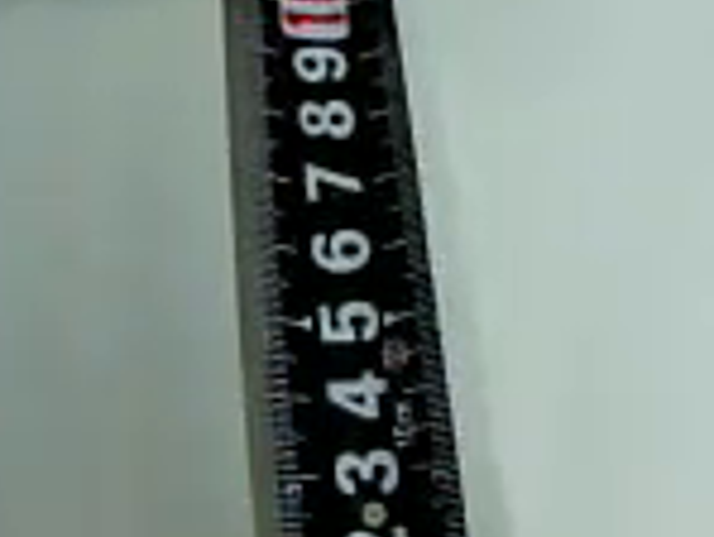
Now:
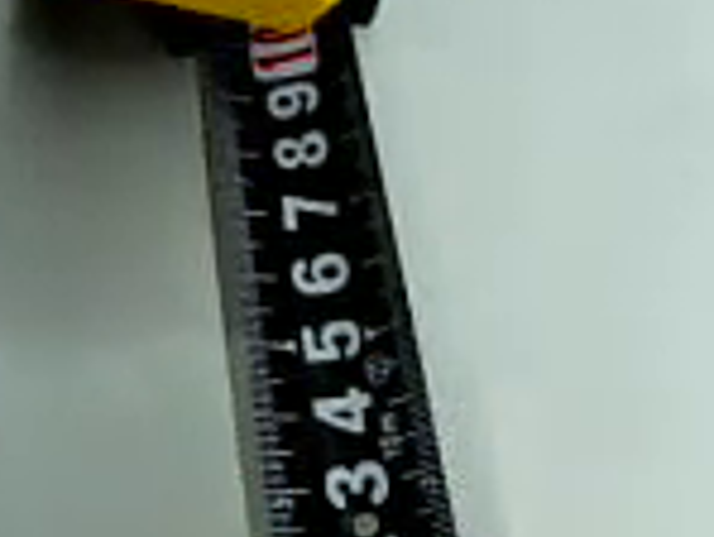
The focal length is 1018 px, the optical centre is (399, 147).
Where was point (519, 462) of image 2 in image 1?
[490, 126]
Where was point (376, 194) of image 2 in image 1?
out of view
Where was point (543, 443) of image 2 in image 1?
[512, 111]
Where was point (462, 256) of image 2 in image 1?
out of view
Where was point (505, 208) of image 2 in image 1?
out of view
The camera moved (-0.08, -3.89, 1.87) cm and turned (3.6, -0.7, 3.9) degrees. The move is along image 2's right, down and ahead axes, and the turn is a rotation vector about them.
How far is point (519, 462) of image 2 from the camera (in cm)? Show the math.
Same point in image 1: (490, 126)
Lens distortion: too large to triangulate
Estimated depth: about 13.8 cm
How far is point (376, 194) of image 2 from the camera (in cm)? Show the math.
Same point in image 1: out of view, so can't triangulate
Estimated depth: about 13.9 cm
